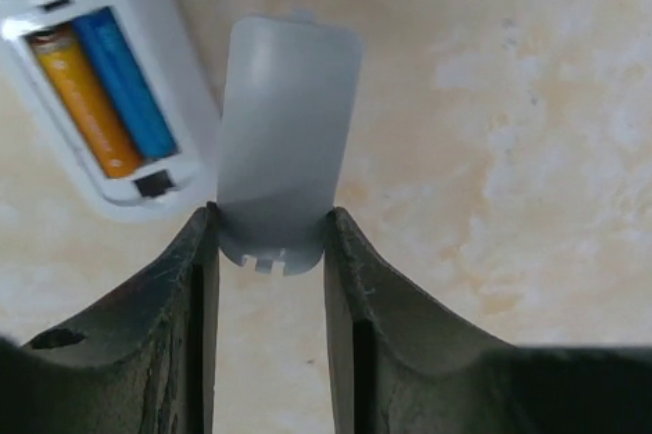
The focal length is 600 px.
Operator: Suppose the photo fades out column by column, beginning on the left. Is the orange battery seen at [56, 47] gone before the middle of the picture?
[a] no [b] yes
Robot: [b] yes
Operator: To centre the blue battery seen at [97, 28] in the photo, should the camera be panned left or right?
[a] right [b] left
Robot: [b] left
